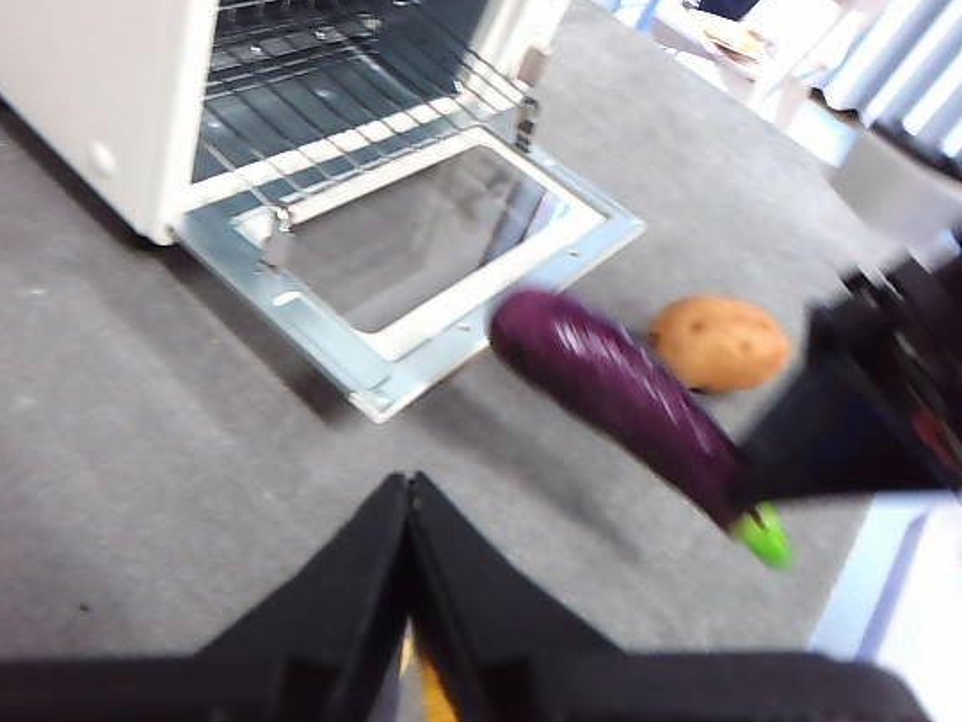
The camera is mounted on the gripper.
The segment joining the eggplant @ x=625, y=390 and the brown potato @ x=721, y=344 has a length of 187 millimeters.
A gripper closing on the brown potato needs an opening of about 60 millimeters.
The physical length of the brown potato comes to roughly 87 millimeters.
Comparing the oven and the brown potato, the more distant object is the brown potato.
